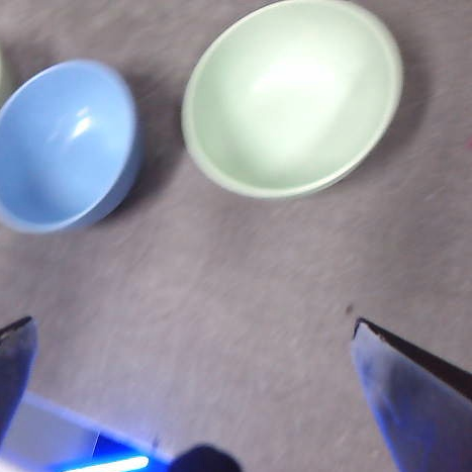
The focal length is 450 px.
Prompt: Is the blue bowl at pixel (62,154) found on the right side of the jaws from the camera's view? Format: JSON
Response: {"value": false}

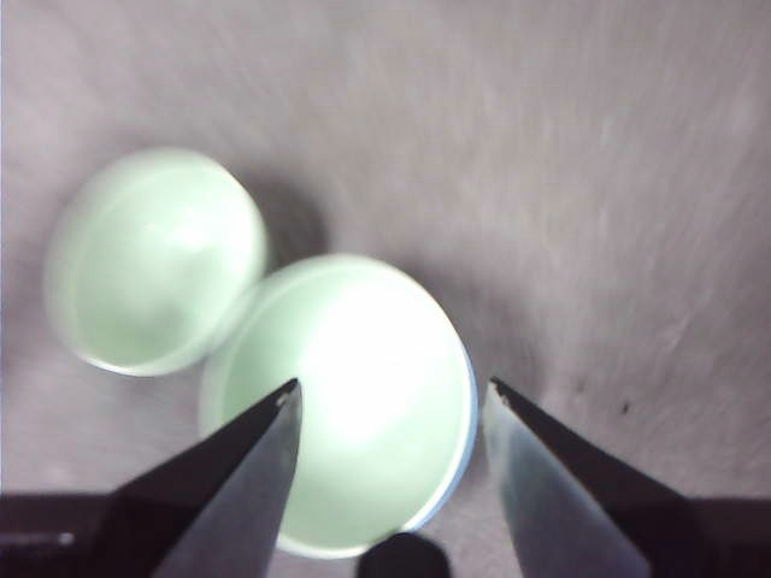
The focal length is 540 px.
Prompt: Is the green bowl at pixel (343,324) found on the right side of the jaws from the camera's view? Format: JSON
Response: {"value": false}

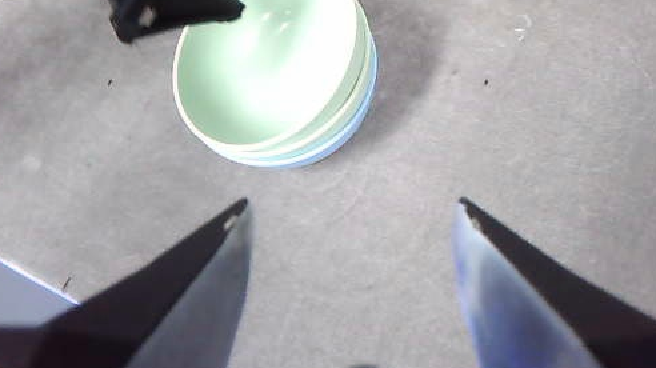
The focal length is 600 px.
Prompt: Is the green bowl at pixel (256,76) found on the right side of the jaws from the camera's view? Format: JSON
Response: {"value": false}

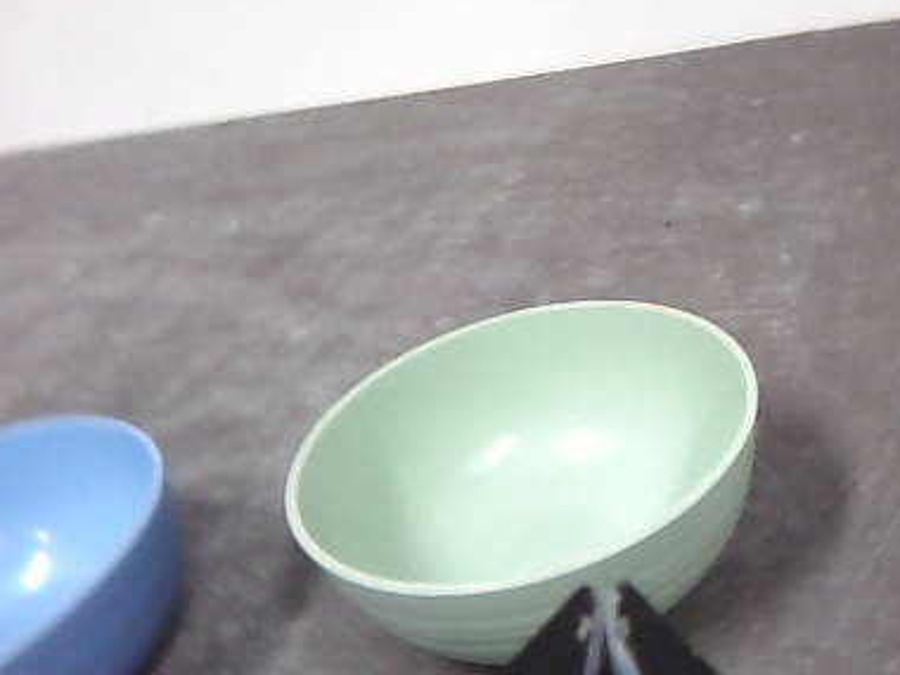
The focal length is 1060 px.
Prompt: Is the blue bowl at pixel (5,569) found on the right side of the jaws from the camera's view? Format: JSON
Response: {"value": false}

